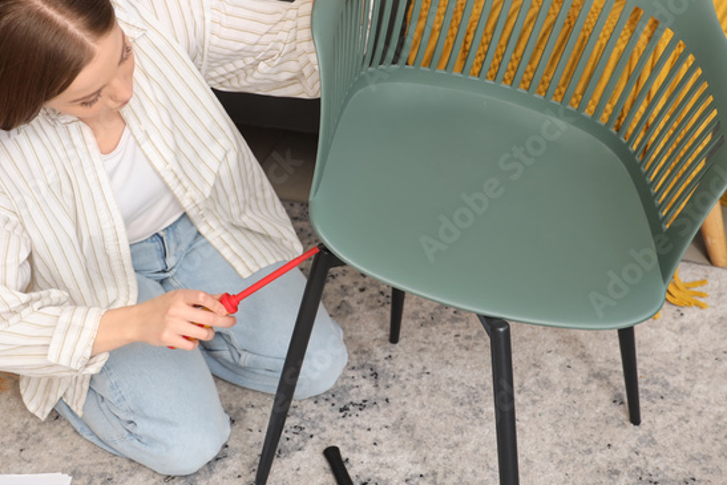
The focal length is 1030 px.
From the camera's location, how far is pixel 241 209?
1.61 metres

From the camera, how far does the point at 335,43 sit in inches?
49.9

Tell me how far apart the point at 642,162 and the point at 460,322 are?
1.83 ft

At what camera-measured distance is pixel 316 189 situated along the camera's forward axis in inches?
48.5

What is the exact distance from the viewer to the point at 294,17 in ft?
4.87

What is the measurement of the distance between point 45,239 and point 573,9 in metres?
0.90

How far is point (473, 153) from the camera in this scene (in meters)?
1.38

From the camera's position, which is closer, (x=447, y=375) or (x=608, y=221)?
(x=608, y=221)

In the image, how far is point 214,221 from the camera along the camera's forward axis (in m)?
1.58

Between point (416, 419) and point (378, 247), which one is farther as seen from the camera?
point (416, 419)

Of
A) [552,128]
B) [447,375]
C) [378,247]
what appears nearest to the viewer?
[378,247]

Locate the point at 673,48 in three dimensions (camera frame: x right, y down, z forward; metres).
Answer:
(0.41, -0.25, 1.35)

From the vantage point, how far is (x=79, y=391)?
1557 mm

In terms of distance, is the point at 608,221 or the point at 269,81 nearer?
the point at 608,221

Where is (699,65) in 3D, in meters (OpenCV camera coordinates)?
(0.41, -0.22, 1.26)

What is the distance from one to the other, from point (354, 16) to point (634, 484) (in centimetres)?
81

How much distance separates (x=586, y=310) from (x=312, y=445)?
0.62 meters

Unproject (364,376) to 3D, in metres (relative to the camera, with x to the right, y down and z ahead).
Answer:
(0.00, 0.23, 1.74)

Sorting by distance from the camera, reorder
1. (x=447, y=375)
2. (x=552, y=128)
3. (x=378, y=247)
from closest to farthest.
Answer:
1. (x=378, y=247)
2. (x=552, y=128)
3. (x=447, y=375)

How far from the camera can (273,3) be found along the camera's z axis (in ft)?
4.97

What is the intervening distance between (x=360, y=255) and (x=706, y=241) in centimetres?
97

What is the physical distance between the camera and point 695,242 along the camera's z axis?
1968 mm

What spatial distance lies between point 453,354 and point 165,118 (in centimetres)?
65
